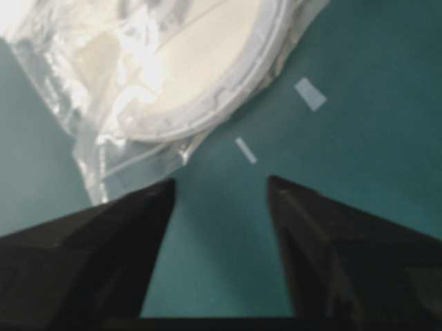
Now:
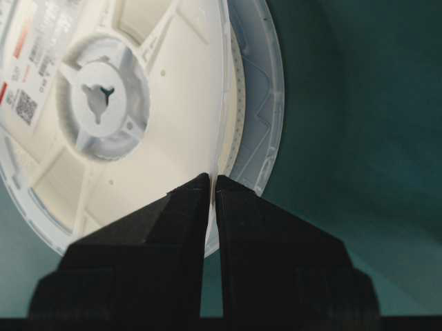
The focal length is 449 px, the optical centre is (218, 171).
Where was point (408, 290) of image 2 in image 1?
out of view
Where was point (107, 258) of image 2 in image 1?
on the gripper
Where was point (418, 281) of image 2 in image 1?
out of view
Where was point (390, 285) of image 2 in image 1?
out of view
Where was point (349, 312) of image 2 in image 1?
on the gripper
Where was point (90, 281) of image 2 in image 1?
on the gripper
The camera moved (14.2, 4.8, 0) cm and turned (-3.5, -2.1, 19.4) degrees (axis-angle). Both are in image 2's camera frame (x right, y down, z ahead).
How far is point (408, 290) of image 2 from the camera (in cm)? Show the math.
Same point in image 1: out of view, so can't triangulate
Depth by eye ~ 15.9 cm
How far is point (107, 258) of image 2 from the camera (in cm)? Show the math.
Same point in image 1: it moves with the camera, so can't triangulate
Depth by eye ~ 8.3 cm
